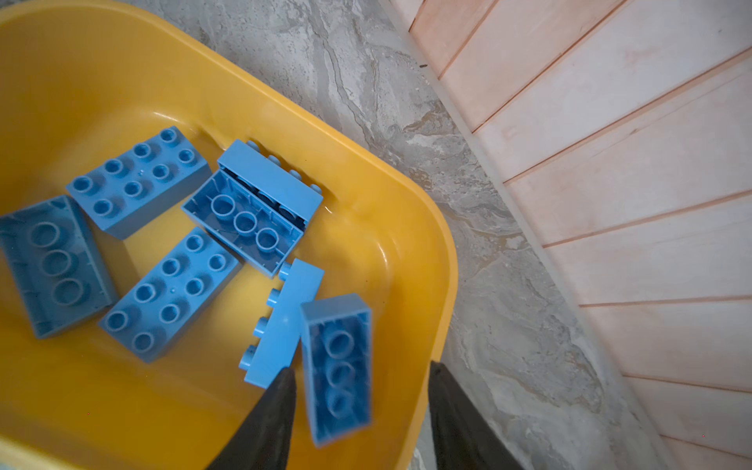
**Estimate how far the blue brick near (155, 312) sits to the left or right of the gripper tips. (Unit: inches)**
Looks like 4.1 inches to the left.

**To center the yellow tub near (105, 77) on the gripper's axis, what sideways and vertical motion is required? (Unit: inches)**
Move the gripper 5.5 inches to the left and 3.7 inches up.

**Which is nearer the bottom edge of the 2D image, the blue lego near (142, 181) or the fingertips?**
The fingertips are closer to the bottom edge than the blue lego near (142, 181).

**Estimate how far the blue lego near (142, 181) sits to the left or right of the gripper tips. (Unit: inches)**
Looks like 4.8 inches to the left.

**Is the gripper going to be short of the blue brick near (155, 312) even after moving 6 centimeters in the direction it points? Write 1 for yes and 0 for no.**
0

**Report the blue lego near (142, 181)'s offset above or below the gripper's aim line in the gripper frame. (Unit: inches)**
The up/down offset of the blue lego near (142, 181) from the tool axis, in gripper coordinates, is 1.7 inches up.

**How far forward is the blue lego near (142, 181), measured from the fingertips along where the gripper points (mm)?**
86 millimeters forward.

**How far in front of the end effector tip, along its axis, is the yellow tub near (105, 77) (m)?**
0.108 meters from the fingertips.

